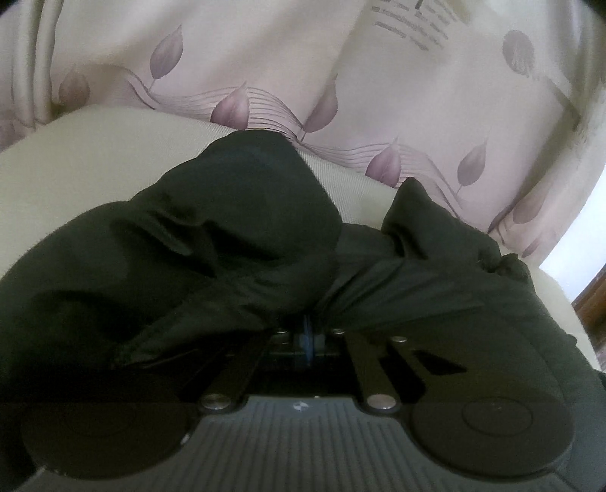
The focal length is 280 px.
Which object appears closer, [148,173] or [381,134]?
[148,173]

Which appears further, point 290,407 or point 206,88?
point 206,88

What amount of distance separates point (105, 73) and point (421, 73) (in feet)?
1.52

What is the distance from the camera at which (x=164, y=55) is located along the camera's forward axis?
0.995 feet

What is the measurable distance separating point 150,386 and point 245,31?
411 mm

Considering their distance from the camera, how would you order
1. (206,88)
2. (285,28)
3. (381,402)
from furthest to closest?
1. (206,88)
2. (285,28)
3. (381,402)

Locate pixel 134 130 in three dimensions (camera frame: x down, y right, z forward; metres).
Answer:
(-0.199, -0.253, 0.355)

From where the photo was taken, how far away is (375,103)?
0.33 m

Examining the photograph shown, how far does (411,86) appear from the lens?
30.7 centimetres

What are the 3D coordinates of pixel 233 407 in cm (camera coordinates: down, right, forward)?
(3.7, -1.6, 6.2)

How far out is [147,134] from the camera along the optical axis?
0.36 meters

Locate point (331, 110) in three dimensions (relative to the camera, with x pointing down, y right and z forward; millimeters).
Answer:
(-199, 45, 343)

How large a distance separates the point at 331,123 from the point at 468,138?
0.22m

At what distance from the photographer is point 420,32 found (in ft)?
0.79

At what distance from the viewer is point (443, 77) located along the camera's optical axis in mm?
295

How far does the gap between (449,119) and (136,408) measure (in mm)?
463

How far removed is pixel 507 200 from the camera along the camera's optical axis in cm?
42.7

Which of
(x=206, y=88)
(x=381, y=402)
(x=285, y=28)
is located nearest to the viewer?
(x=381, y=402)

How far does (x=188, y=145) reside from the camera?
35.7cm

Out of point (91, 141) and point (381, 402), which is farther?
point (91, 141)

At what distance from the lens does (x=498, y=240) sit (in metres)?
0.47

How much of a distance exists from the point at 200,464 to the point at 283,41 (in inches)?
16.50

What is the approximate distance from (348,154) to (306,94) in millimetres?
108
